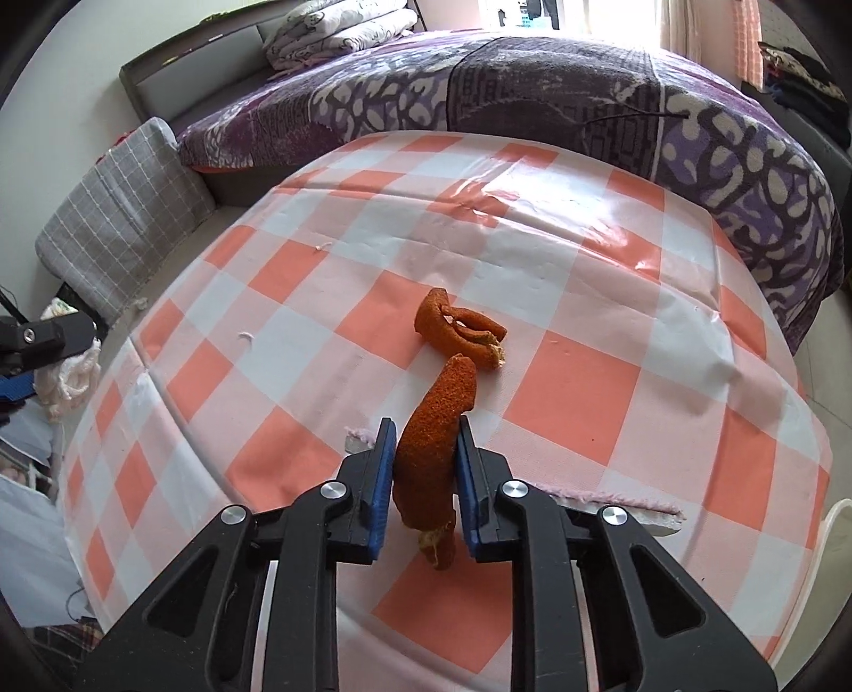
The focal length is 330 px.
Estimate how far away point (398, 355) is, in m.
0.179
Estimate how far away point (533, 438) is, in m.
0.141
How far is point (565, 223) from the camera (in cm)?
20.0
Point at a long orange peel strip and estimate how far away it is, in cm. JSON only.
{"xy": [434, 447], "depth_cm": 10.3}
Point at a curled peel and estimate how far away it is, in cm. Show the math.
Position in the image: (463, 332)
Opposite edges: (419, 306), (504, 360)
Size in the image = √((504 − 419)² + (360 − 306)²) = 101 px
Actual size ≈ 5.1 cm
Distance = focal length × actual size / size in the image = 330 × 5.1 / 101 = 16.7 cm
